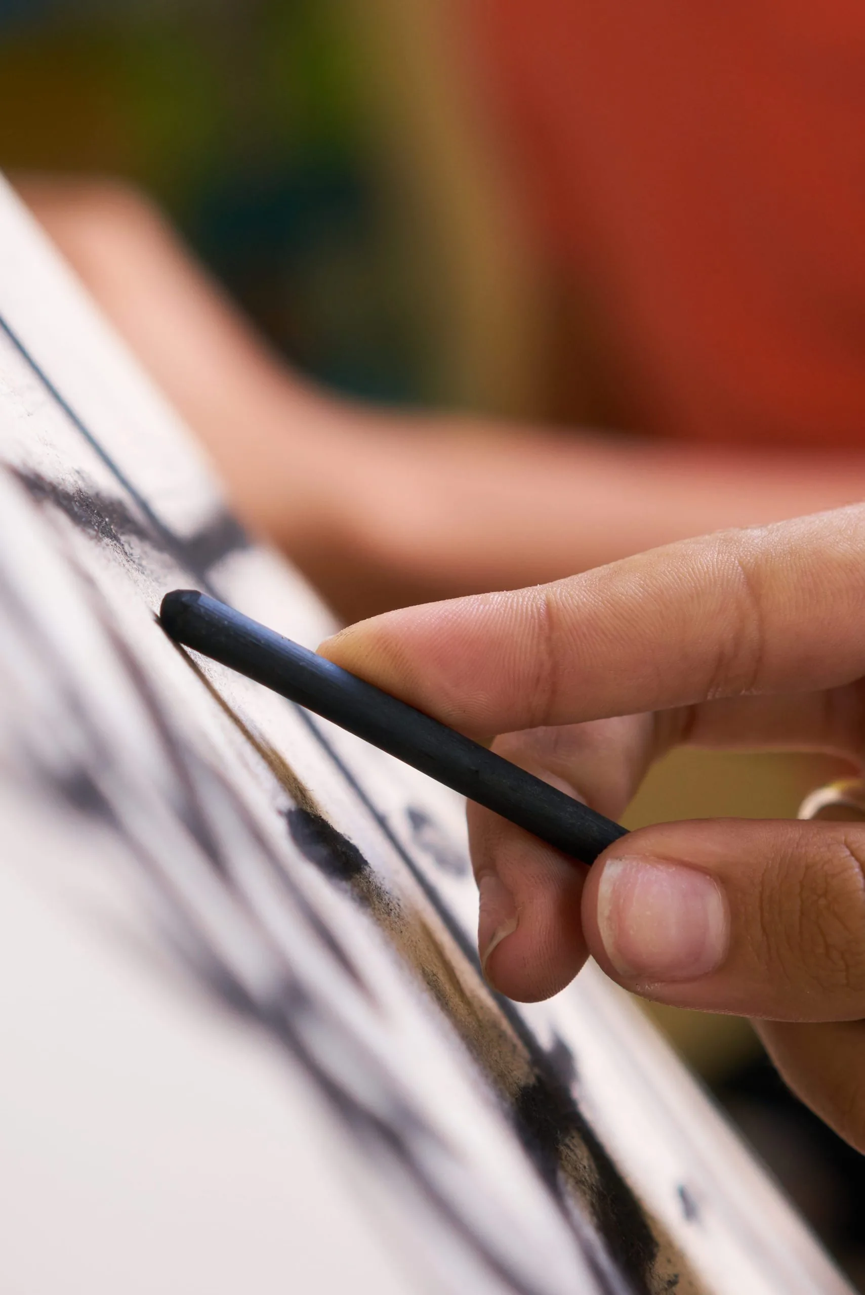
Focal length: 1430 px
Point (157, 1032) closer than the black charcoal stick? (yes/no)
Yes.

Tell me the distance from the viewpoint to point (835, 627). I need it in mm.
About 178 millimeters.

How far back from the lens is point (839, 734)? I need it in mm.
About 221 millimeters.

